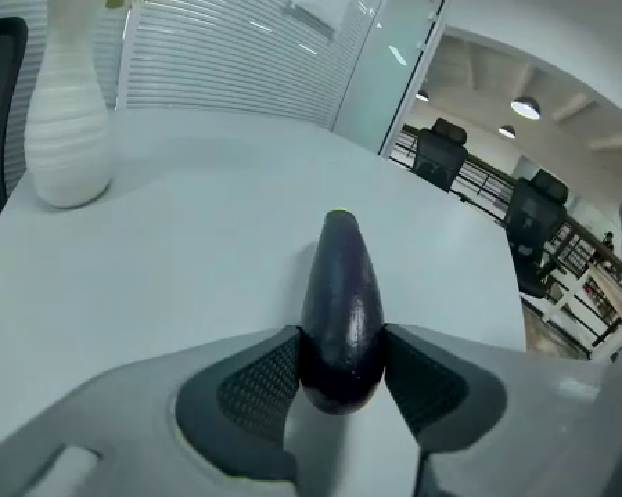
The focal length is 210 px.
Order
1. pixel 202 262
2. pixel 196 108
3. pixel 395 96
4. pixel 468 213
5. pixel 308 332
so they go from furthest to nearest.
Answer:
1. pixel 395 96
2. pixel 196 108
3. pixel 468 213
4. pixel 202 262
5. pixel 308 332

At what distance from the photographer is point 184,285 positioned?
15.6 centimetres

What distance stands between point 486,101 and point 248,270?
207.70 inches

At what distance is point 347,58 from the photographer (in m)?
0.914

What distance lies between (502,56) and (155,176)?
17.510ft

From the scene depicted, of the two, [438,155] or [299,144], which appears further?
[438,155]

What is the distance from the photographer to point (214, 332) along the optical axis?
0.447 ft

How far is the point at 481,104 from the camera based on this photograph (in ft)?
9.144

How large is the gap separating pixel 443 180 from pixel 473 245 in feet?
5.475

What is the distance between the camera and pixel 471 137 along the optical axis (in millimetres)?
3301

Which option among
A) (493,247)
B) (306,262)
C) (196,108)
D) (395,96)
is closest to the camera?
(306,262)

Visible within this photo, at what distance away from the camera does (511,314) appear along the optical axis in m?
0.211

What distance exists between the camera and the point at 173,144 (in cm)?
35.8

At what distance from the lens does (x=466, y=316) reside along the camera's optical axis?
198 millimetres

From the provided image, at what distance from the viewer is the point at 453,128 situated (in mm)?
1428

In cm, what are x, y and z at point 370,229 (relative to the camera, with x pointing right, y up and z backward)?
(8.8, 2.8, -30.1)

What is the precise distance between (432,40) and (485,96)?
294.6cm

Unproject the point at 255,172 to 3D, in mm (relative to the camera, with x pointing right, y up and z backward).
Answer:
(-100, 131, -351)

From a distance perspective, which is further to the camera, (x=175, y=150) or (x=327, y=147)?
(x=327, y=147)

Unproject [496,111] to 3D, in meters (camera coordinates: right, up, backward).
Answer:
(3.696, 2.770, -2.664)

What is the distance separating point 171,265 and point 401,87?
7.439ft

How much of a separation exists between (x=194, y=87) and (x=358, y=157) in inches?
25.90
